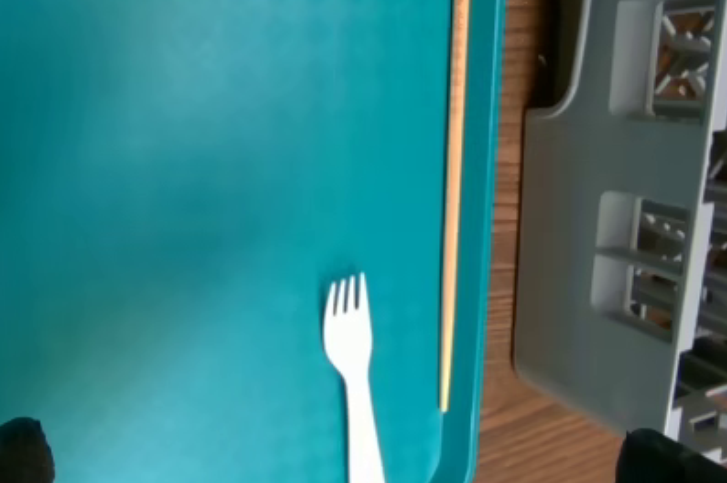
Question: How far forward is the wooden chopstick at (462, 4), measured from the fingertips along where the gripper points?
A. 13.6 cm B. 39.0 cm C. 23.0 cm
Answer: C.

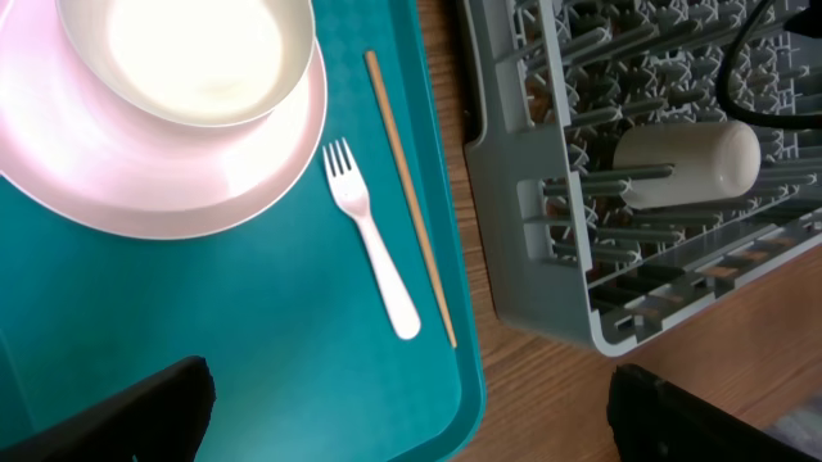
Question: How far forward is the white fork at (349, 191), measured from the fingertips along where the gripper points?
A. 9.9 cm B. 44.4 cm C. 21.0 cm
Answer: C.

